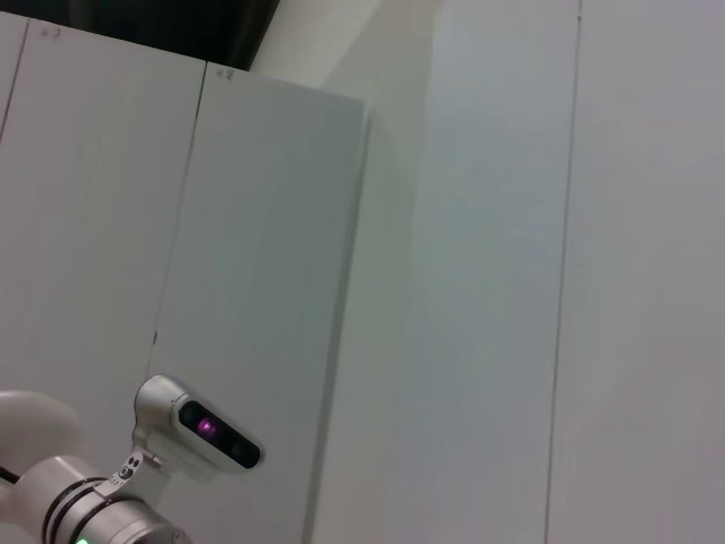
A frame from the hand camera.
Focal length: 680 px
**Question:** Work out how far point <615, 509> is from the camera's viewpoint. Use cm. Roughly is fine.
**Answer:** around 60 centimetres

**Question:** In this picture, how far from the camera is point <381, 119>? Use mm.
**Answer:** around 1489 millimetres

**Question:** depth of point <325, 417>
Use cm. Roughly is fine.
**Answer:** around 148 centimetres

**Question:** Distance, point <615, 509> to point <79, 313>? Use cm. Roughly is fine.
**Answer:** around 116 centimetres

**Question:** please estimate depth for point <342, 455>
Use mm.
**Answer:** around 1352 millimetres

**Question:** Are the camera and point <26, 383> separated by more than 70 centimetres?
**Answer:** yes

